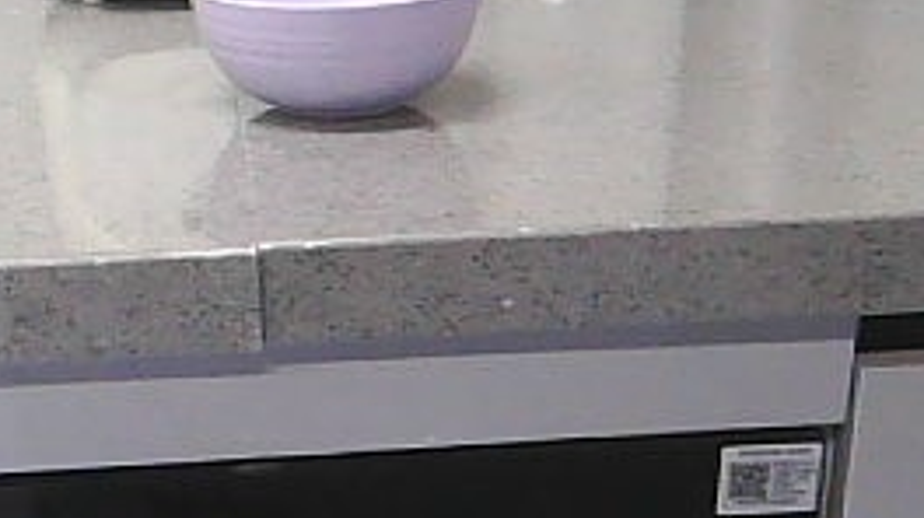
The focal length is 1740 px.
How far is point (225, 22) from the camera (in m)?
0.768
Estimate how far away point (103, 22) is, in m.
1.022
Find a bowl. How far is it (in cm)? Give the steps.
Position in the image: (323, 33)
Edges: (204, 36), (467, 36)
Size in the image = 467 - 204 = 263 px
Physical size ≈ 11.6 cm
Depth = focal length * physical size / size in the image = 1740 * 11.6 / 263 = 76.7 cm
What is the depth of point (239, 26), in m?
0.760
